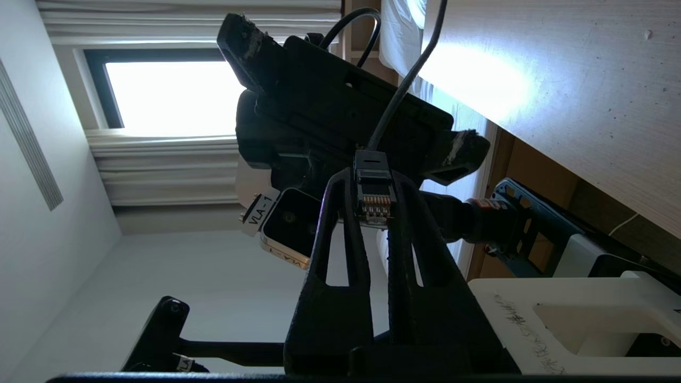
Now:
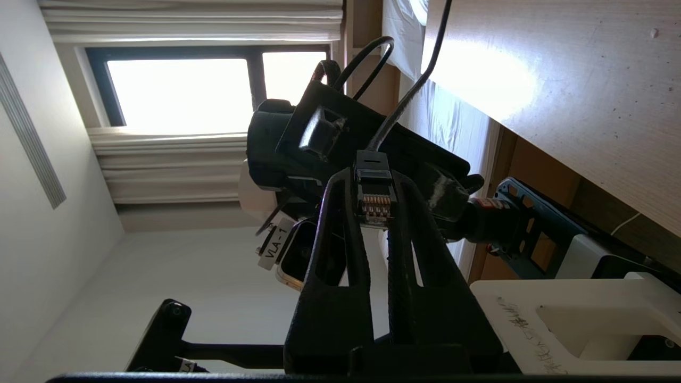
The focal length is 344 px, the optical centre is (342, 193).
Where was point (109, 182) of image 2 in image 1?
[107, 184]
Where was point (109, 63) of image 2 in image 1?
[108, 65]
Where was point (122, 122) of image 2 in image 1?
[120, 124]
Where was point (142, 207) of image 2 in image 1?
[140, 209]
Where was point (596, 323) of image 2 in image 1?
[592, 321]
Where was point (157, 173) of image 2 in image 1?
[155, 175]
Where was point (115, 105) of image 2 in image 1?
[113, 107]
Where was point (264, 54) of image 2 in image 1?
hidden
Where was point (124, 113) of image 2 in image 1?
[122, 115]
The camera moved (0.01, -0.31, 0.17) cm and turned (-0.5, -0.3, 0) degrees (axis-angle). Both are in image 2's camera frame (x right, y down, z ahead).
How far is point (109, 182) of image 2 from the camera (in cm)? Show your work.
In image 1: (107, 184)
Lens distortion: small
Without the rotation = (107, 184) rotated by (0.5, 0.3, 0) degrees = (110, 181)
Parallax in x = 110 - 109 = 1 px, too small to triangulate
Estimated depth ≈ 248.0 cm
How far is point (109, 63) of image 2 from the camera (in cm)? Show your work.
In image 1: (108, 65)
Lens distortion: small
Without the rotation = (108, 65) rotated by (0.5, 0.3, 0) degrees = (110, 62)
Parallax in x = 110 - 109 = 1 px, too small to triangulate
Estimated depth ≈ 221.2 cm
